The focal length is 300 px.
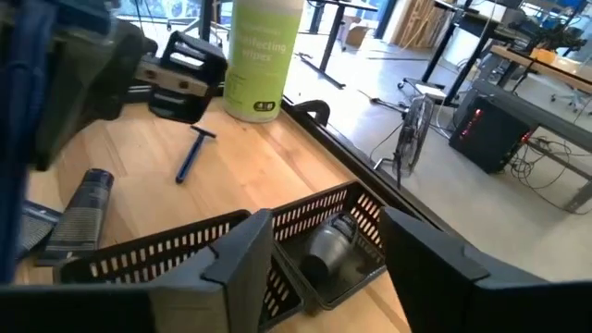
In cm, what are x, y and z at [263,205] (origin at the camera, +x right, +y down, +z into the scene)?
(-4.9, 4.9, 37.9)

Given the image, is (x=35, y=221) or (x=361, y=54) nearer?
(x=35, y=221)

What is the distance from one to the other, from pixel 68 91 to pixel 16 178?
3.7 cm

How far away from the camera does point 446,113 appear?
11.084ft

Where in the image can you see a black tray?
(305,230)

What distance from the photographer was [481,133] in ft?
8.44

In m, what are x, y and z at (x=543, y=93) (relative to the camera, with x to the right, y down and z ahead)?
(2.807, -0.853, 3.463)

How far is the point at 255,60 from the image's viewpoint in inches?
18.13

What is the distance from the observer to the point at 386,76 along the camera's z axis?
3.92m

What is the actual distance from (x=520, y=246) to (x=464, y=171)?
0.73 metres

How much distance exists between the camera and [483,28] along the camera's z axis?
2790 mm

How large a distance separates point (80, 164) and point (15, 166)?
295mm

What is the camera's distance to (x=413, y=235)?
8.1cm

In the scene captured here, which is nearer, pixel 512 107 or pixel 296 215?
pixel 296 215

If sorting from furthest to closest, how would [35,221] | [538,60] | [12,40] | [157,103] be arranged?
[538,60]
[35,221]
[157,103]
[12,40]

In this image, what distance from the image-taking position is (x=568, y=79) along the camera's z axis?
6.992 feet

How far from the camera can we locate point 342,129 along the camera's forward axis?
2.44m

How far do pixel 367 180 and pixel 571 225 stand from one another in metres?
2.61
